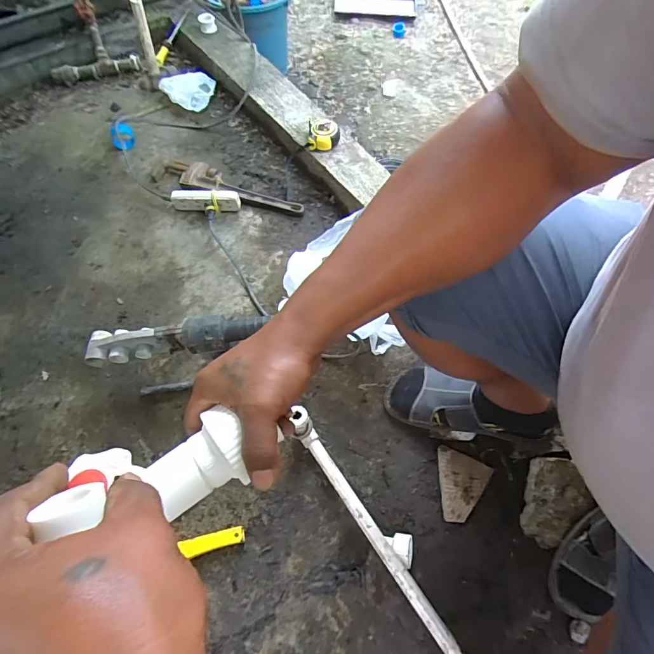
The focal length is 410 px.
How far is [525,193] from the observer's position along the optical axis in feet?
0.888

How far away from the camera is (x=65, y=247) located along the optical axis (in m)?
0.818

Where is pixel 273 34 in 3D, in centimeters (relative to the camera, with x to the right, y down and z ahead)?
(-16.9, -93.1, 129.2)

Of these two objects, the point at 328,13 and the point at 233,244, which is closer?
the point at 233,244

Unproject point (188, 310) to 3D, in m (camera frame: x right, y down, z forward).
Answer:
(-0.262, -0.031, 0.770)

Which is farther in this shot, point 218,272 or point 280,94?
point 280,94

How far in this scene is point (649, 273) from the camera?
212mm

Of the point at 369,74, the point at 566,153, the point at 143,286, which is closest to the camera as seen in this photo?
the point at 566,153

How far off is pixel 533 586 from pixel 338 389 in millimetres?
407

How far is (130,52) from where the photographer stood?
1046 mm

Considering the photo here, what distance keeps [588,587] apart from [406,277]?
0.583m

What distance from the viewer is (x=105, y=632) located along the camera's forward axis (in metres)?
0.139

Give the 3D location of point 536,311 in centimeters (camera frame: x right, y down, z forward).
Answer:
(18.9, -1.4, 36.6)

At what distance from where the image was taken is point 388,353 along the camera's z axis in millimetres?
753

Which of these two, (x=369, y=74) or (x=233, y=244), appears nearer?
(x=233, y=244)

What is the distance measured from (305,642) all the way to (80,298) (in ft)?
2.275

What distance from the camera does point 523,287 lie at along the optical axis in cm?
36.1

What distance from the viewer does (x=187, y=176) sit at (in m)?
0.880

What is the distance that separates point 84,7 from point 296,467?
1.145m

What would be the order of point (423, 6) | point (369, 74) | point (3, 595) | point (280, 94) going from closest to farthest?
point (3, 595)
point (280, 94)
point (369, 74)
point (423, 6)

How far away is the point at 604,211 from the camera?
37.9 centimetres

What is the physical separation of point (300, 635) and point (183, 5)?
138.4cm

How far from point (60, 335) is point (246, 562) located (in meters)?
0.516
